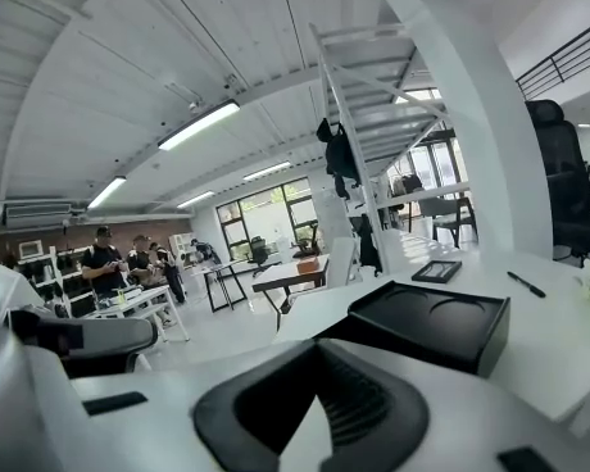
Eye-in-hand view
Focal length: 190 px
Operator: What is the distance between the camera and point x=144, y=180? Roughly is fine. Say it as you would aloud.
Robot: three hundred forty-eight centimetres
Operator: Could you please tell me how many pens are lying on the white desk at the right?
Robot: There is one pen on the desk.
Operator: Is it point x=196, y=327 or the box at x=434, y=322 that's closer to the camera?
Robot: the box at x=434, y=322
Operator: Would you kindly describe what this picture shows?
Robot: It shows a bright workshop or office with white desks, a black tray-like box in the foreground, large windows, and people standing at a table in the background.
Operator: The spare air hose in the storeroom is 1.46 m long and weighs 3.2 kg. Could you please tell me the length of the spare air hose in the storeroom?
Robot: 1.46 m
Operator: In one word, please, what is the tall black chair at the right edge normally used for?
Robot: Sitting
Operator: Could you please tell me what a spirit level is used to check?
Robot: Whether a surface is level or plumb
